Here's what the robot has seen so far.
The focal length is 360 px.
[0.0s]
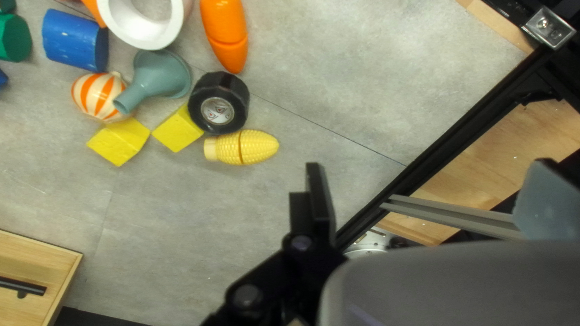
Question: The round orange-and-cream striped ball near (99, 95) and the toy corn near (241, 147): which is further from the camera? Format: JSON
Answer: {"answer": "toy corn"}

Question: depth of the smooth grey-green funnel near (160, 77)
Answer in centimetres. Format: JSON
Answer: {"answer_cm": 32.4}

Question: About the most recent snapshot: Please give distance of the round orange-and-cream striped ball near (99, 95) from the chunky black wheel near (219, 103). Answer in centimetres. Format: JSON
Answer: {"answer_cm": 10.3}

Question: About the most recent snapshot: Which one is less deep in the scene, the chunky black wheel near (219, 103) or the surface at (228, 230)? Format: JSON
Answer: {"answer": "chunky black wheel near (219, 103)"}

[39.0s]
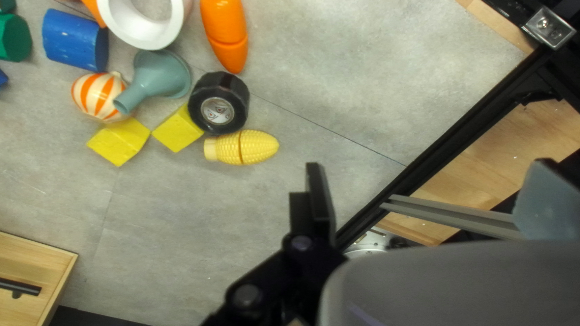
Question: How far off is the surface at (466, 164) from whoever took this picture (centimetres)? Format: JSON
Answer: {"answer_cm": 40.4}

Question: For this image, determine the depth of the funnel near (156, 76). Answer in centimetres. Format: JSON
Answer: {"answer_cm": 32.3}

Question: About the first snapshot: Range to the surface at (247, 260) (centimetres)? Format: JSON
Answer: {"answer_cm": 56.5}

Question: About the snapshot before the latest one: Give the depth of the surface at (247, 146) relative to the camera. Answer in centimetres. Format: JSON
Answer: {"answer_cm": 36.3}

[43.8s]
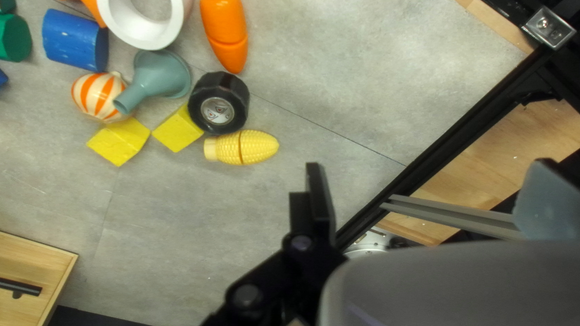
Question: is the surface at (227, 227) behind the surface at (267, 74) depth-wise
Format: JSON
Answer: {"answer": true}

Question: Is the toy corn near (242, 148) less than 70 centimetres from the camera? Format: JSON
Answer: {"answer": true}

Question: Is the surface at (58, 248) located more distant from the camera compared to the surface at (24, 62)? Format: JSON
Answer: {"answer": true}

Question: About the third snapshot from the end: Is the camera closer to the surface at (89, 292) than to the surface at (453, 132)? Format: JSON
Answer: {"answer": false}

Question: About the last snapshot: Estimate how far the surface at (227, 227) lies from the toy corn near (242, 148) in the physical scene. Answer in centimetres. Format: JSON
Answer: {"answer_cm": 18.3}

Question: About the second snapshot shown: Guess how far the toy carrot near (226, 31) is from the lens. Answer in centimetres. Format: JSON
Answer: {"answer_cm": 28.3}

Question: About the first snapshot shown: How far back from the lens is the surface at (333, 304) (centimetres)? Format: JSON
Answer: {"answer_cm": 7.2}

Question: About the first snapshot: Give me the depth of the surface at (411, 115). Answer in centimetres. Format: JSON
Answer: {"answer_cm": 36.7}

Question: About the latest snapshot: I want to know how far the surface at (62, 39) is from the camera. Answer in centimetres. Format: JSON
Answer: {"answer_cm": 29.2}

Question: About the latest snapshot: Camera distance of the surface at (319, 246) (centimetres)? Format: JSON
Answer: {"answer_cm": 10.4}

